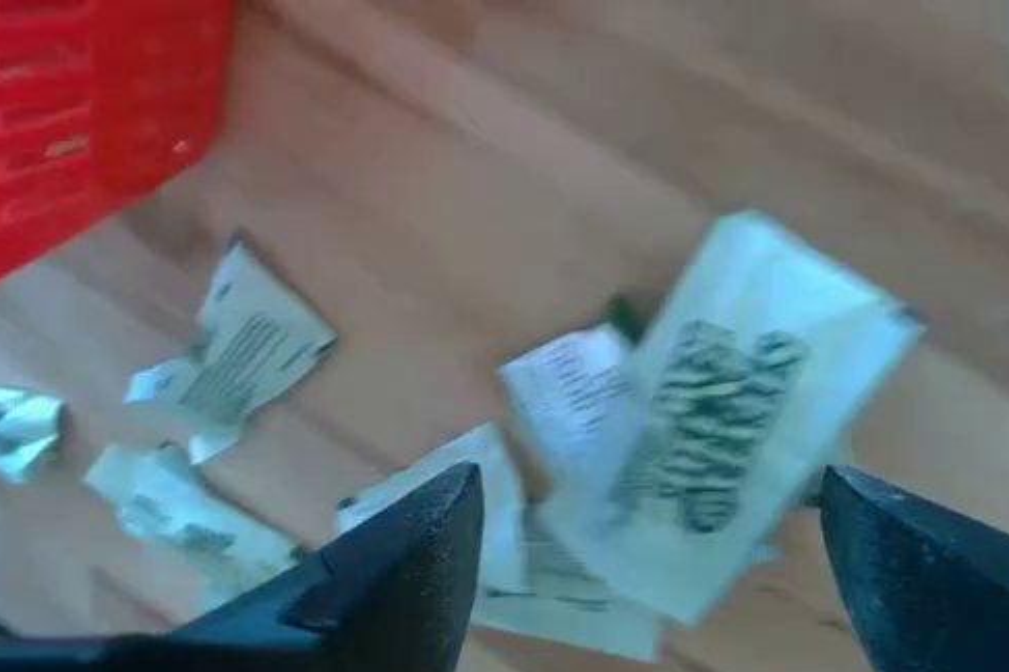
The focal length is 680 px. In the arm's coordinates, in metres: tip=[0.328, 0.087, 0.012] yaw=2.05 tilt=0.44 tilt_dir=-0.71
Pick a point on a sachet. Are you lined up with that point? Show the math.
Sachet: at (722, 449)
Going straight down, the gripper lands at: (662, 487)
Gap right in the image ≈ 0.009 m
Gap up in the image ≈ 0.008 m
Image right, in the arm's axes = (cos(yaw), sin(yaw)) = (cos(2.05), sin(2.05)) = (-0.461, 0.887)
Image up, in the arm's axes = (-sin(yaw), cos(yaw)) = (-0.887, -0.461)
Move = gap right × image right + gap up × image up = 0.009 × (-0.461, 0.887) + 0.008 × (-0.887, -0.461) = (-0.011, 0.004) m
Goal = tip + move = (0.328, 0.087) + (-0.011, 0.004) = (0.317, 0.091) m
Distance to move = √((-0.011)² + 0.004²) = 0.012 m
Lined up (within 0.02 m)? 0.012 < 0.02, so yes
